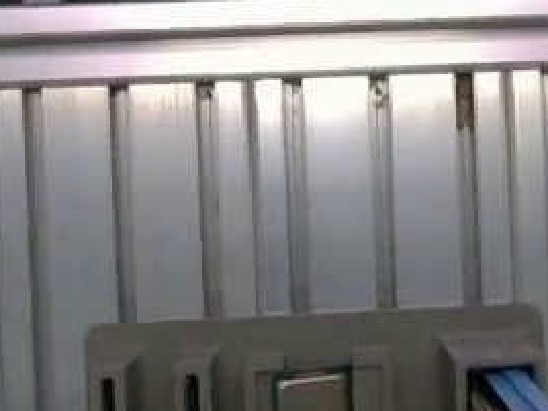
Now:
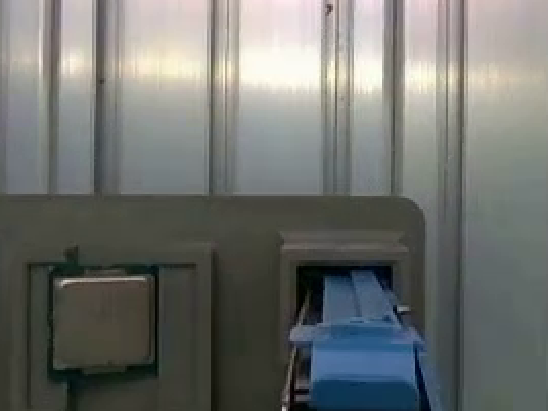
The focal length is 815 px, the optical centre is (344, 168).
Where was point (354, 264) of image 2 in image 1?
[507, 365]
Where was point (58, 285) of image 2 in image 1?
[279, 387]
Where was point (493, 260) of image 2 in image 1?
out of view
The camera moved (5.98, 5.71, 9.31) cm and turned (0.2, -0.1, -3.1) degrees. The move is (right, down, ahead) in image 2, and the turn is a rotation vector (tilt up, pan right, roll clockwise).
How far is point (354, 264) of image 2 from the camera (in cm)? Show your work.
Match in image 1: (507, 365)
Lens distortion: small
With the camera's turn undone = (507, 365) rotated by (-0.2, 0.1, 3.1) degrees = (498, 377)
Parallax in x = 498 - 354 = 144 px
Pixels from centre = 498 - 344 = 154 px
Depth = (focal length * move right - pixels from centre * move ahead) / parallax = (815 * 5.98 - 154 * 9.31) / 144 = (4873.7 - 1433.74) / 144 = 3439.96 / 144 = 23.9 cm
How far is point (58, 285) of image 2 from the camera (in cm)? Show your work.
Match in image 1: (279, 387)
Lens distortion: small
With the camera's turn undone = (279, 387) rotated by (-0.2, 0.1, 3.1) degrees = (269, 386)
Parallax in x = 269 - 58 = 211 px
Pixels from centre = 269 - 344 = -75 px
Depth = (focal length * move right - pixels from centre * move ahead) / parallax = (815 * 5.98 - (-75) * 9.31) / 211 = (4873.7 - (-698.25)) / 211 = 5571.95 / 211 = 26.4 cm
